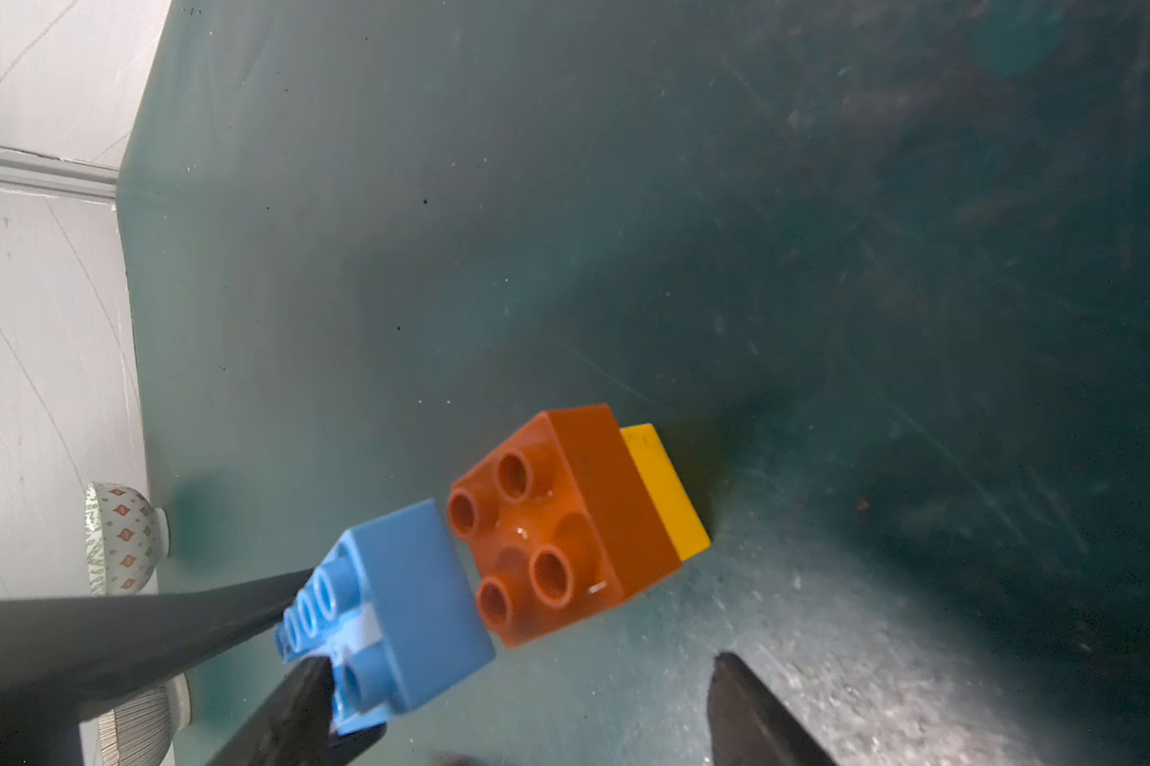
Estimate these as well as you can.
Query: I need the blue brick near (382,610) at the yellow brick near (671,490). Do I move it left or right in the picture?
Result: right
Query: Judging by the image, which way, down or up, should the blue brick near (382,610) go to reach the yellow brick near (671,490)?
Result: up
Query: Is the orange square brick near (558,524) too wide to fit in a gripper that opens to 0.06 m? True or false?
Result: false
Query: Depth relative to the camera, the yellow brick near (671,490) vs the orange square brick near (558,524): closer or farther?
Result: farther
Query: When the blue brick near (382,610) is moved to the orange square brick near (558,524), does it go right or left in the photo?
Result: right
